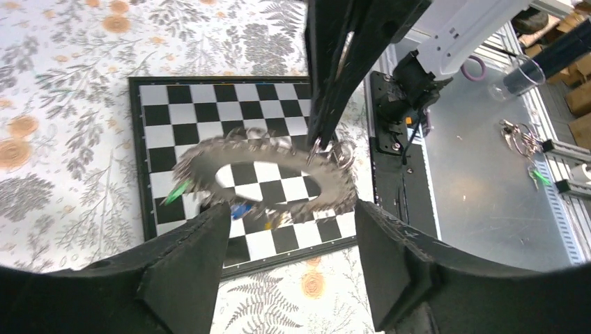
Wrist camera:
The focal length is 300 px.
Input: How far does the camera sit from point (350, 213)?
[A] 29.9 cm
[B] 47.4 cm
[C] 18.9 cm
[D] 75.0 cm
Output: B
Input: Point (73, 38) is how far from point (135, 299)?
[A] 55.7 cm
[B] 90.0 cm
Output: A
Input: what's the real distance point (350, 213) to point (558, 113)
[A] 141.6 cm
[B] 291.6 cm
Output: B
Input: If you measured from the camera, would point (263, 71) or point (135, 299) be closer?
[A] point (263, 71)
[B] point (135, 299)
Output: B
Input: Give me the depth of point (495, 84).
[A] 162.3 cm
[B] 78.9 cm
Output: B
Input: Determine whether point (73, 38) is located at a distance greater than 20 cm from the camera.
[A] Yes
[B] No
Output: A
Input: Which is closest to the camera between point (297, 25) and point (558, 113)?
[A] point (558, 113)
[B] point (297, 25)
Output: B
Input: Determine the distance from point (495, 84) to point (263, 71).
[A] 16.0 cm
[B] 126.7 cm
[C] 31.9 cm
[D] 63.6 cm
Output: D
